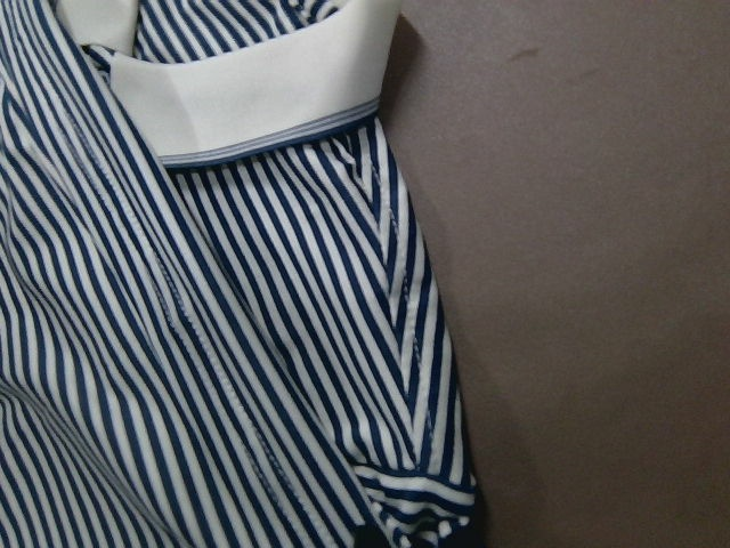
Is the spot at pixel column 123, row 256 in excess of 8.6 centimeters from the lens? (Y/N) Y
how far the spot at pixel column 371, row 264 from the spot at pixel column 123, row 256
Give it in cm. 9.7 centimeters
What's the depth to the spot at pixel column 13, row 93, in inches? 8.9 inches
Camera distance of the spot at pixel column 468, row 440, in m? 0.157 meters
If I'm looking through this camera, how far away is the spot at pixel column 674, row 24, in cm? 15.3 centimeters
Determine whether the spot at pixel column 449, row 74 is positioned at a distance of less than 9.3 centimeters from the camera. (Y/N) N
